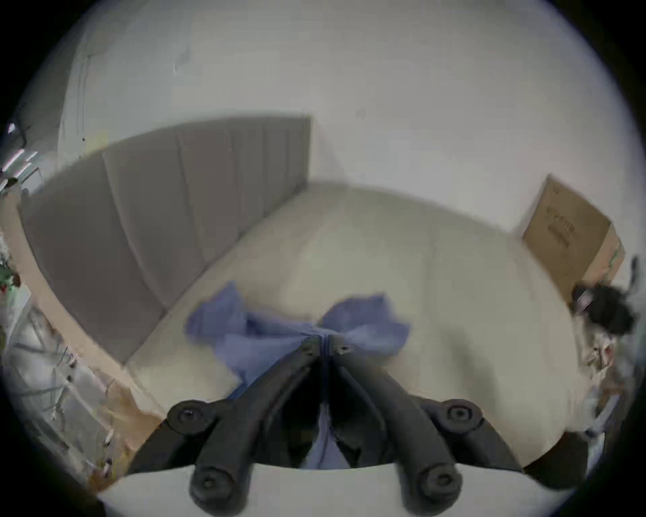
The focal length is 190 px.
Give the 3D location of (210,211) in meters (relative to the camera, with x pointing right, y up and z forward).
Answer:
(-0.273, 0.117, 0.403)

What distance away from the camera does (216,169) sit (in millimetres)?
377

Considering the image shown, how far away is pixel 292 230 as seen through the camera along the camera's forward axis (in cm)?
62.5

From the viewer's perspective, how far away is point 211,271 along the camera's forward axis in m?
0.442

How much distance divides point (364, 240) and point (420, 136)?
2.277ft

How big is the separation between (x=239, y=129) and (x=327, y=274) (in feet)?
1.479

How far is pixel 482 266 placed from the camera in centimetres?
56.6

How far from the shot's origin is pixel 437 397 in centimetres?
24.0

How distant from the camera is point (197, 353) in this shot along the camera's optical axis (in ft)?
0.894

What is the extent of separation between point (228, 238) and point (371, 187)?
2.719 feet

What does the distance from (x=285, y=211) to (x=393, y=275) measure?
1.561 feet

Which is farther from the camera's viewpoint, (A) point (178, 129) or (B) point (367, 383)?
(A) point (178, 129)

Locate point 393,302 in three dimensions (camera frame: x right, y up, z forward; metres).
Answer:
(0.161, -0.098, 0.416)

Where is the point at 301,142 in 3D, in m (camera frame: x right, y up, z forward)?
(-0.103, 0.546, 0.788)

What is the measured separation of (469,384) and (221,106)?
1.727 metres

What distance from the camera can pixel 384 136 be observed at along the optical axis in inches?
32.55

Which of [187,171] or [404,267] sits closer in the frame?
[187,171]

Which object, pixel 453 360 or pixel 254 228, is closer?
pixel 453 360

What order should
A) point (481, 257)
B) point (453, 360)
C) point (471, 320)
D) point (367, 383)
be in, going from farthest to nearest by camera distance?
1. point (481, 257)
2. point (471, 320)
3. point (453, 360)
4. point (367, 383)

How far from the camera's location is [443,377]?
0.271 m

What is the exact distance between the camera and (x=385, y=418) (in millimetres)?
46

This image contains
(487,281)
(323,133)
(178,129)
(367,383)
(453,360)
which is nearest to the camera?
(367,383)

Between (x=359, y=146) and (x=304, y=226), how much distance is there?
0.610m
